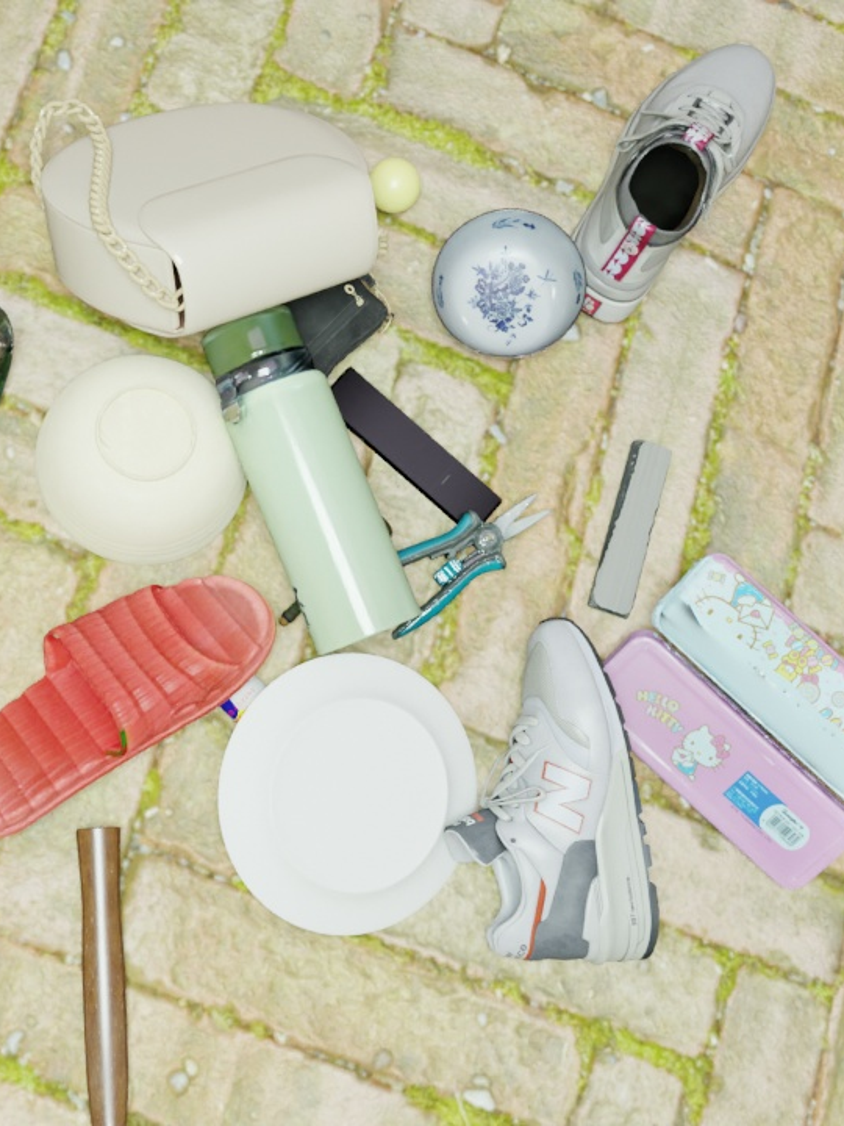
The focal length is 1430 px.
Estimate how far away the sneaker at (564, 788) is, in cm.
97.0
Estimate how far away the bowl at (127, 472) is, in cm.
98.4
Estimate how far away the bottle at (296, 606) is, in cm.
101.3
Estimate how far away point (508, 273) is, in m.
1.040
